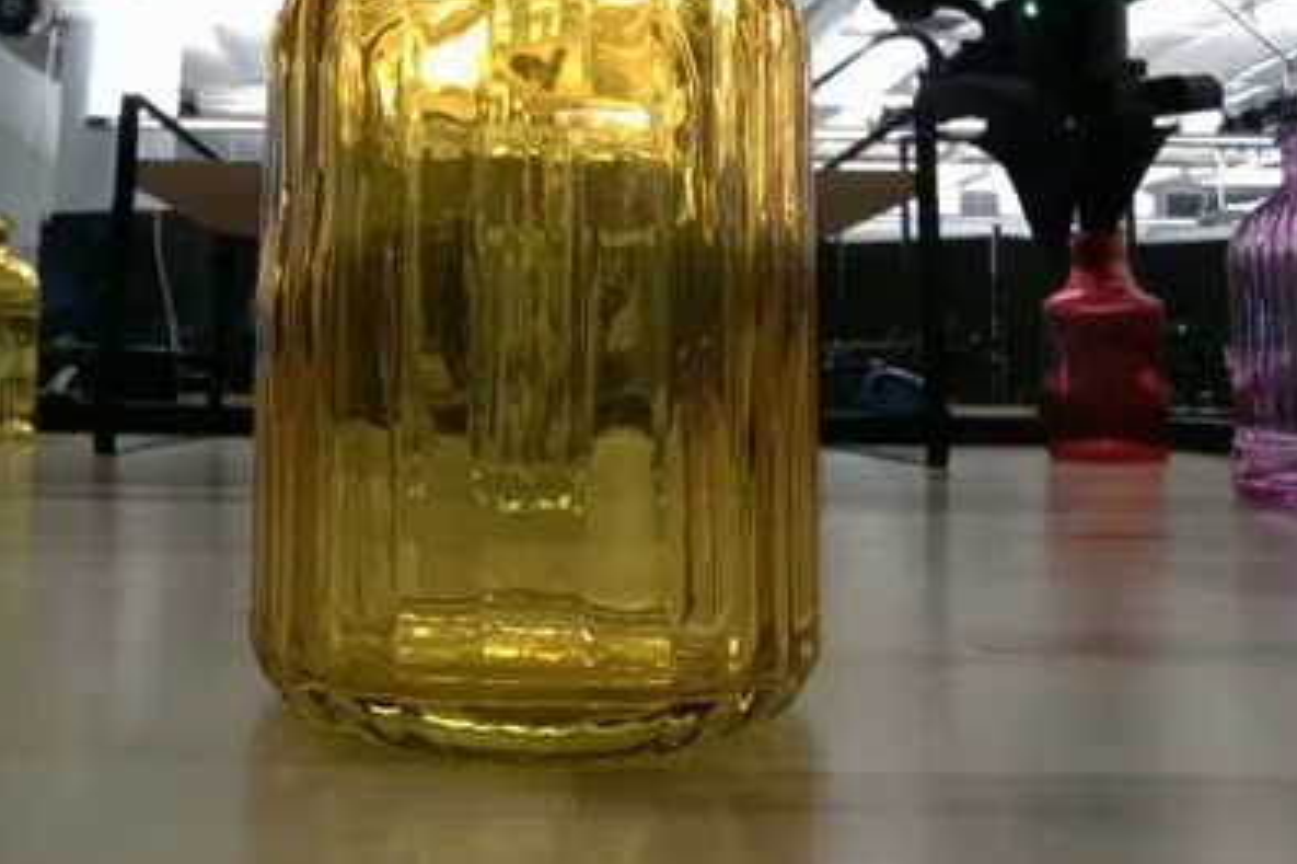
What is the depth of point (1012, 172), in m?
0.589
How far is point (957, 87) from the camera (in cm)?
54.4
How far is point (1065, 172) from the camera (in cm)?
55.9
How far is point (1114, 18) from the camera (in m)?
0.562
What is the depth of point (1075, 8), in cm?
56.1
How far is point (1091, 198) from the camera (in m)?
0.602
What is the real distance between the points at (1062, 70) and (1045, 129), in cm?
3.8
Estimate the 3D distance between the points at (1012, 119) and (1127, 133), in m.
0.102
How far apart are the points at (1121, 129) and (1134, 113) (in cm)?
1.6
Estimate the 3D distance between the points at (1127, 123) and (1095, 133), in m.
0.020
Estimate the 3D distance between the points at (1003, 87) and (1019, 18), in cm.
8.0
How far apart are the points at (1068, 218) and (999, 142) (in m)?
0.054
